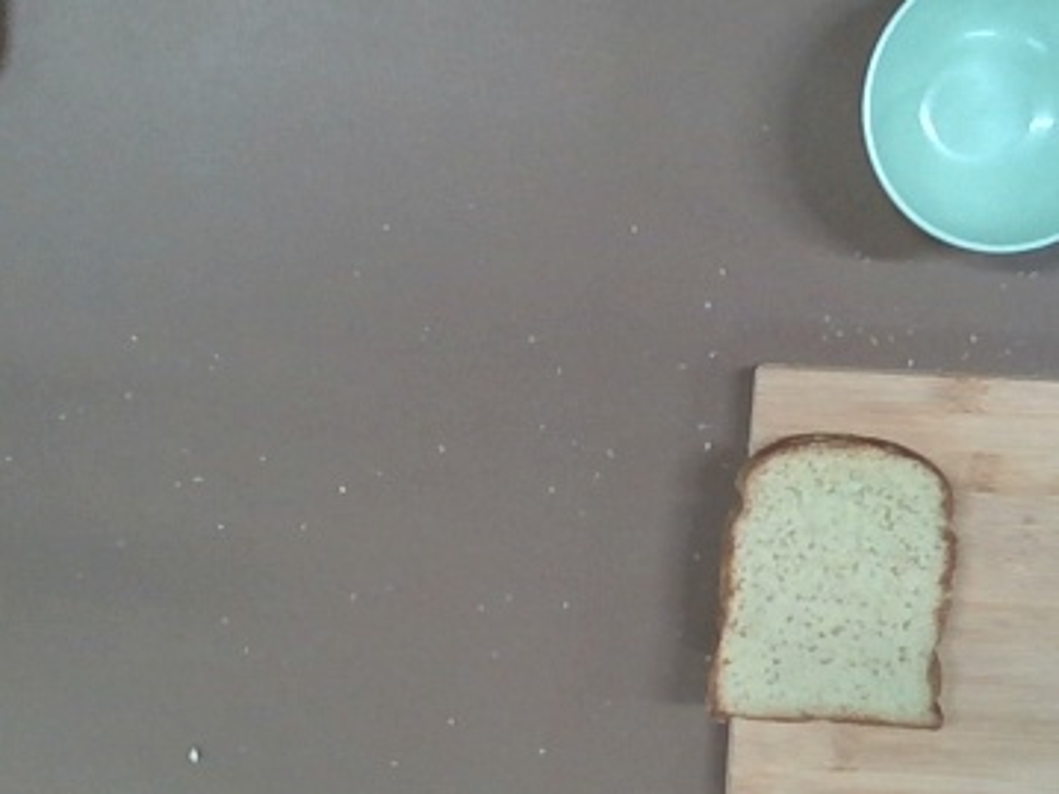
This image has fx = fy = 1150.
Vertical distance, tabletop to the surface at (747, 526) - 30 millimeters
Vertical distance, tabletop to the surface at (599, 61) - 0 millimeters
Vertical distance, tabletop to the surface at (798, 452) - 29 millimeters
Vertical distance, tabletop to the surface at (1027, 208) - 32 millimeters
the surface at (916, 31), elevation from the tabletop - 31 millimeters
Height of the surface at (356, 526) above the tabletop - 0 millimeters
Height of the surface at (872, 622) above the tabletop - 30 millimeters
